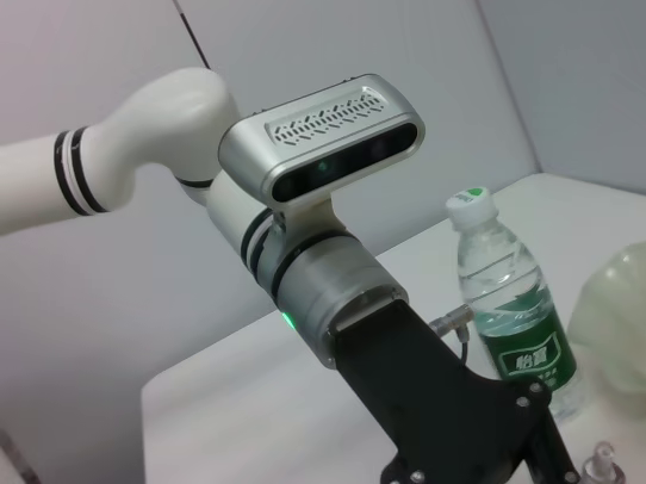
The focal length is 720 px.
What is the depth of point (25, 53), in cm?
78.5
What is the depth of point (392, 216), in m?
0.957
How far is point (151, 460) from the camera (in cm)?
69.3
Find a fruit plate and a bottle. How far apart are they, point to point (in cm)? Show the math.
Fruit plate: pixel (617, 314), depth ≈ 55.0 cm
Bottle: pixel (517, 323), depth ≈ 48.7 cm
Difference across the image ≈ 8.7 cm
Depth difference = 55.0 - 48.7 = 6.3 cm
Total distance = √(difference across the image² + depth difference²) = √(8.7² + 6.3²) = 10.7 cm
